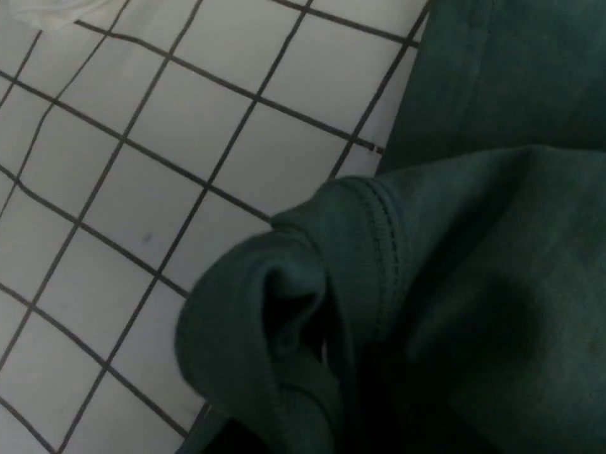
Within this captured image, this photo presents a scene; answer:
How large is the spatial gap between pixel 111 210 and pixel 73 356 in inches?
2.66

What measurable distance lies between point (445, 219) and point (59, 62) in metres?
0.270

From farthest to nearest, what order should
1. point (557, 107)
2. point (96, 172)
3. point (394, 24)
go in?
1. point (96, 172)
2. point (394, 24)
3. point (557, 107)

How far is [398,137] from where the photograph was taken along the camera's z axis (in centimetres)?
20.9

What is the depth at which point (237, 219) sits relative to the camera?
0.241 meters

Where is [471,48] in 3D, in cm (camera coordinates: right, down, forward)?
(6.1, -6.5, 20.7)

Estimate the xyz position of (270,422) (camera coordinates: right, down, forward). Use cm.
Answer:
(-0.5, 2.8, 8.2)

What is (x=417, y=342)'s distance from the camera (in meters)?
0.146

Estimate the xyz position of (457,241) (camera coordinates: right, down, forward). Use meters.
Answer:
(0.040, 0.004, 0.148)

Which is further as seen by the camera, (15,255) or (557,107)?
(15,255)

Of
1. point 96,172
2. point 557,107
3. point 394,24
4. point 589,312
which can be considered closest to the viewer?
point 589,312

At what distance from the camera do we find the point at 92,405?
243mm

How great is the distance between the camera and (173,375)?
0.755ft

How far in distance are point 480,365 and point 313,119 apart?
0.440 feet

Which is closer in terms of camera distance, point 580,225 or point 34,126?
point 580,225

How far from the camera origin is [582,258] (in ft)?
0.457

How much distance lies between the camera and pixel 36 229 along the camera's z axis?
0.963 ft

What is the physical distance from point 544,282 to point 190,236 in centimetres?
15.4

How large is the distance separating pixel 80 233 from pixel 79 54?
4.40 inches

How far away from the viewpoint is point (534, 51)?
7.64 inches

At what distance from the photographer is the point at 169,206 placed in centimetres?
25.8

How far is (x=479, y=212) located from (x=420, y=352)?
0.040m

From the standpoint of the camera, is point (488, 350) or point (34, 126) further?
point (34, 126)
